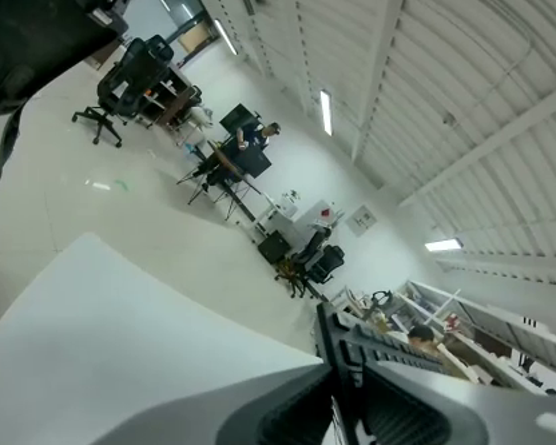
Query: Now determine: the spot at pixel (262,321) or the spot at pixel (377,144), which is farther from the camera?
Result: the spot at pixel (377,144)
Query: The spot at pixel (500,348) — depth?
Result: 1.09 m
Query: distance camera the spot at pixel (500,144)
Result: 1.06 m
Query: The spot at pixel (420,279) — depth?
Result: 3.57 m
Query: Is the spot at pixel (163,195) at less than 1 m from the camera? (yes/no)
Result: no
